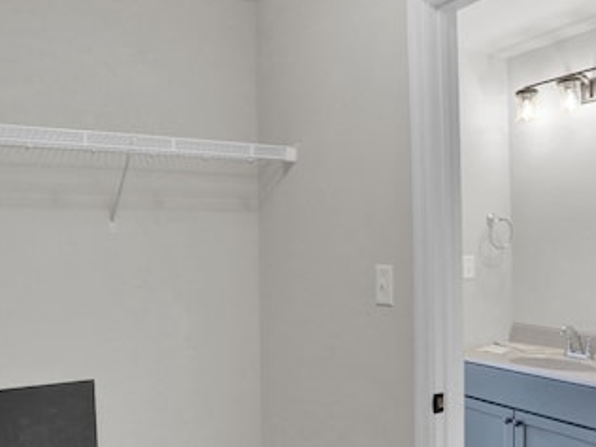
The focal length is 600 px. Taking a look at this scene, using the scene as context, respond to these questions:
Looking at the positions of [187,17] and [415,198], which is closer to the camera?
[415,198]

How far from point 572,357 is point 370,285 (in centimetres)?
164

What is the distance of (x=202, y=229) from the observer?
2482mm

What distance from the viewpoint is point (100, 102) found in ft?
7.52

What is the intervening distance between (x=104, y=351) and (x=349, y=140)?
121 cm

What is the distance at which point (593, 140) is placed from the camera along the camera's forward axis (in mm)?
3221

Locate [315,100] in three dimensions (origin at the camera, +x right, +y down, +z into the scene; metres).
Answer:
(0.06, -0.45, 2.26)

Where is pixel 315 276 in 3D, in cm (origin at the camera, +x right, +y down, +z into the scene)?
(6, 20, 225)

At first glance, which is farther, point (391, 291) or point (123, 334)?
point (123, 334)

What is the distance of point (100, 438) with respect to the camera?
7.31 feet

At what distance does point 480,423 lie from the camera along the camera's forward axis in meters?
3.03

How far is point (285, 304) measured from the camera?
243cm

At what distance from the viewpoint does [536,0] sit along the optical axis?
288 cm

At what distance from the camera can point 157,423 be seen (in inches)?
92.4

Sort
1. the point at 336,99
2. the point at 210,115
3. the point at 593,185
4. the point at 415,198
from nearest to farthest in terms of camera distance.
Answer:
the point at 415,198
the point at 336,99
the point at 210,115
the point at 593,185

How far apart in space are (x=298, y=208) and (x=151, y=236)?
0.60m

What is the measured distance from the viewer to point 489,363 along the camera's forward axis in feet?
9.80

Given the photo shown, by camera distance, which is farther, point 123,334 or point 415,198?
point 123,334

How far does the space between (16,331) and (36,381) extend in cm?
20

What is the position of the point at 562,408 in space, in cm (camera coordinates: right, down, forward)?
(114, 81, 267)

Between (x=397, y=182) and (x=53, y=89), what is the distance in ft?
4.28

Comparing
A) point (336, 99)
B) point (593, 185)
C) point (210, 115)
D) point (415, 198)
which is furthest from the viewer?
point (593, 185)

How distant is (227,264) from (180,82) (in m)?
0.78
